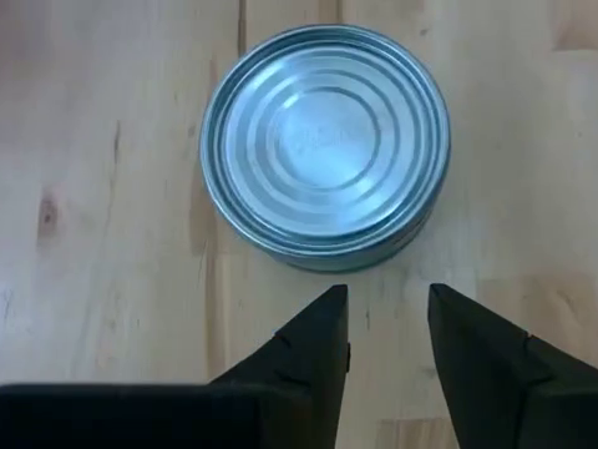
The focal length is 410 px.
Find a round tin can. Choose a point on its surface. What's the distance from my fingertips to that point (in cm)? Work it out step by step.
Where the fingertips would meet: pixel (392, 299), depth ≈ 11.0 cm
Round tin can: pixel (324, 145), depth ≈ 13.1 cm
Forward = object depth − fingertip depth = 13.1 − 11.0 = 2.1 cm
Right of the fingertips ≈ -2.0 cm
Down from the fingertips ≈ -4.6 cm
Straight-line distance = √(forward² + right² + down²) = √(2.1² + (-2.0)² + (-4.6)²) = 5.4 cm
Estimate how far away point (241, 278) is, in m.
0.155
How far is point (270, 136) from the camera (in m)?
0.133
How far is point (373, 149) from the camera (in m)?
0.128
